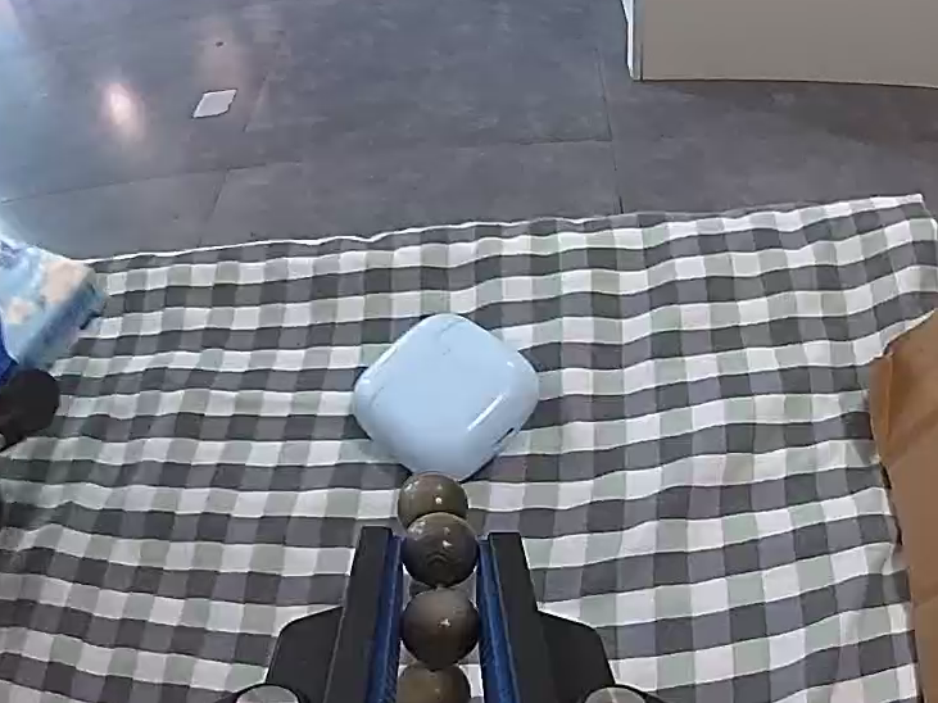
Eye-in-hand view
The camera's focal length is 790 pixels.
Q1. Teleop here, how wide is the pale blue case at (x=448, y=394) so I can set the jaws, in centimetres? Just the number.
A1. 4.7

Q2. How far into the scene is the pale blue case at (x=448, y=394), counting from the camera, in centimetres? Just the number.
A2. 22.6

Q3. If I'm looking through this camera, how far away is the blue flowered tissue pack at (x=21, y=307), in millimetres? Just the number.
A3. 221

